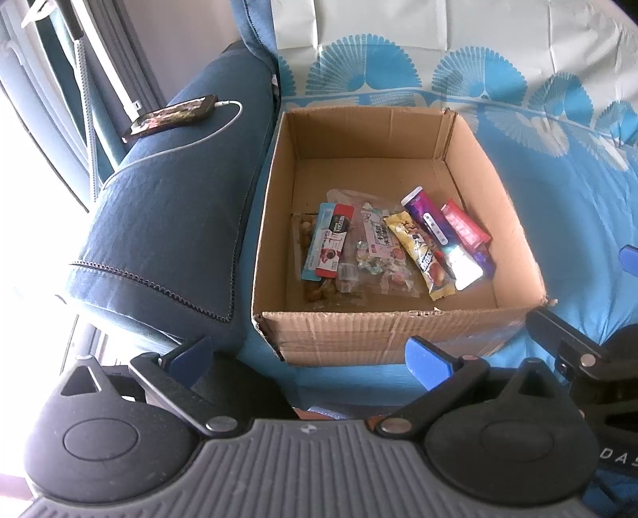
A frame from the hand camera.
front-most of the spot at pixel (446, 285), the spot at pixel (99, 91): the spot at pixel (446, 285)
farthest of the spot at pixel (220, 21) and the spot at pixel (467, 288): the spot at pixel (220, 21)
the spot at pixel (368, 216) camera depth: 377 millimeters
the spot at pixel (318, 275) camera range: 338 millimeters
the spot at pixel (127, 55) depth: 626 millimeters
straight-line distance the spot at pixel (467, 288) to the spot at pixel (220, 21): 947 millimeters
